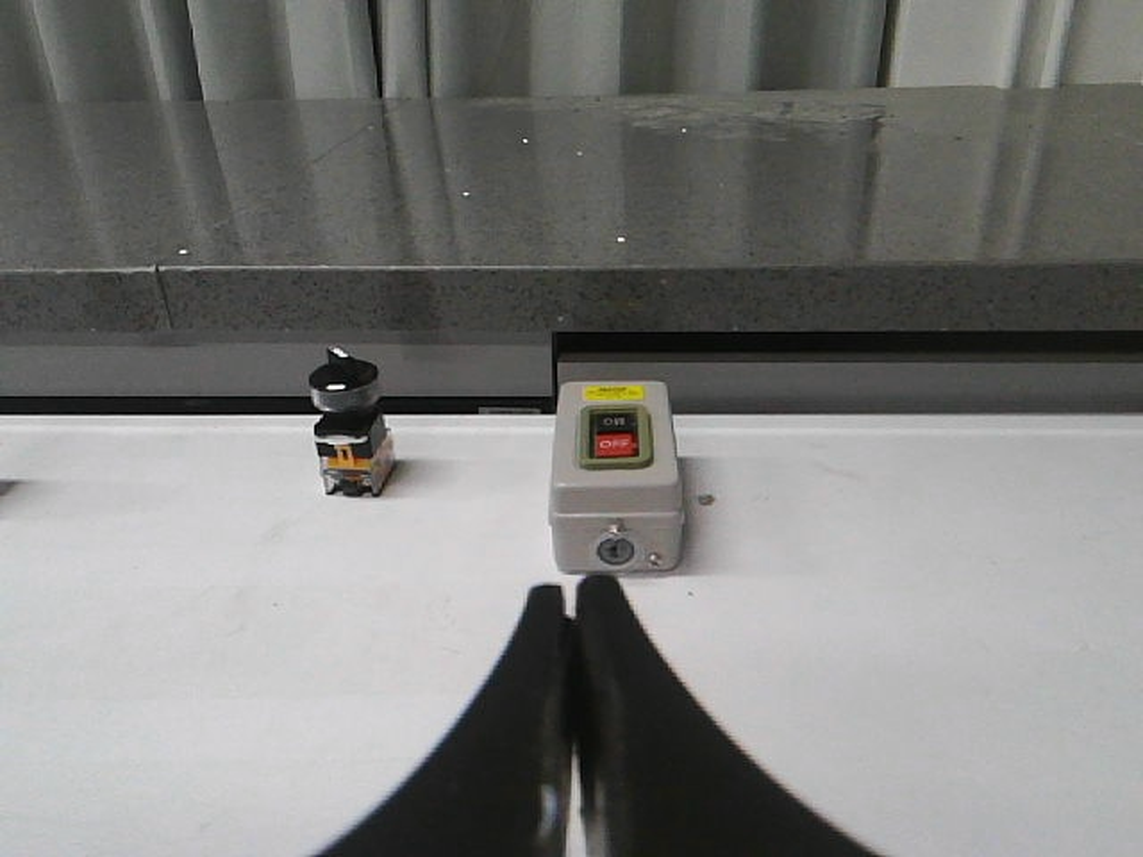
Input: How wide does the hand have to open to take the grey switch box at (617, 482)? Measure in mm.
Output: 55
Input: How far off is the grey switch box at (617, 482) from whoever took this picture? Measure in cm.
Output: 37.7
